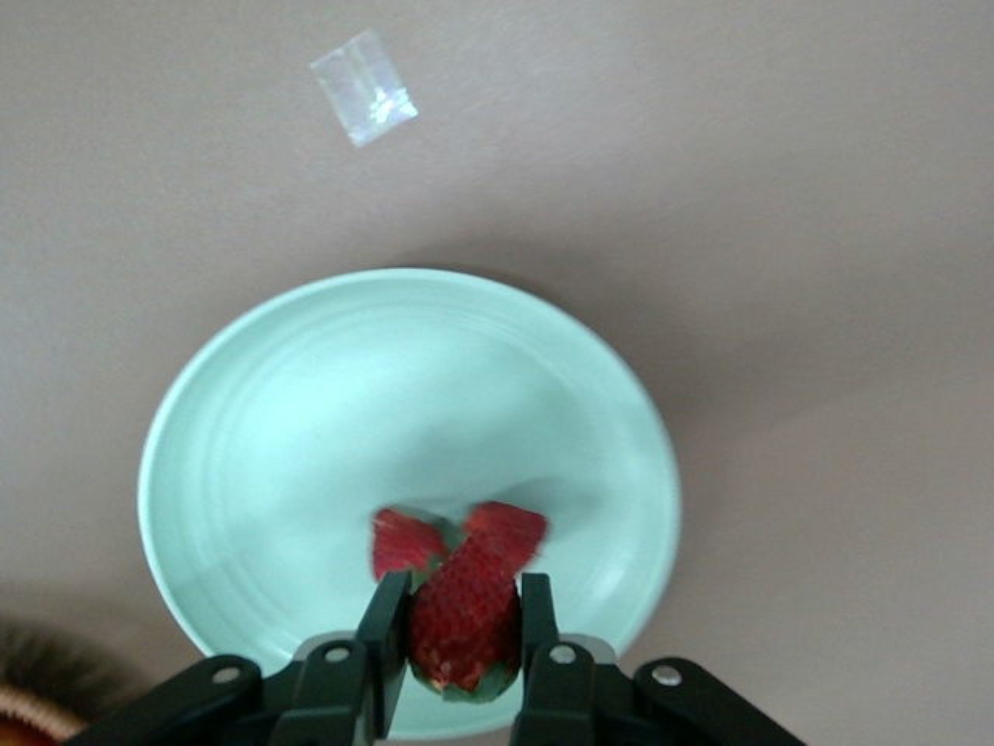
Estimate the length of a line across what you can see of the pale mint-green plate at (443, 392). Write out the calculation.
Real size ≈ 18.8 cm
Edge pixels: (140, 484), (670, 449)
Apparent size = √((670 - 140)² + (484 - 449)²) = 531 px
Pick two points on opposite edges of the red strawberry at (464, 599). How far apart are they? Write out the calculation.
Real size ≈ 3.9 cm
Edge pixels: (464, 541), (464, 700)
Apparent size = 700 - 541 = 159 px
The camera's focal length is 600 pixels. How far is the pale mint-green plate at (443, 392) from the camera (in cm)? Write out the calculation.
Depth = focal length · real size / apparent size = 600 · 18.8 / 531 = 21.2 cm
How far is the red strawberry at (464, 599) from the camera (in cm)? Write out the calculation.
Depth = focal length · real size / apparent size = 600 · 3.9 / 159 = 14.7 cm
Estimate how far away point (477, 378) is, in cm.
23.0
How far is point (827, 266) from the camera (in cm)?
22.8
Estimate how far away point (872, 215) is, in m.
0.223
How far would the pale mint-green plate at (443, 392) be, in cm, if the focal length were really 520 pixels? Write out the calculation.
Depth = focal length · real size / apparent size = 520 · 18.8 / 531 = 18.4 cm
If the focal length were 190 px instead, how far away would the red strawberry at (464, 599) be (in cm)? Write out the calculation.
Depth = focal length · real size / apparent size = 190 · 3.9 / 159 = 4.7 cm
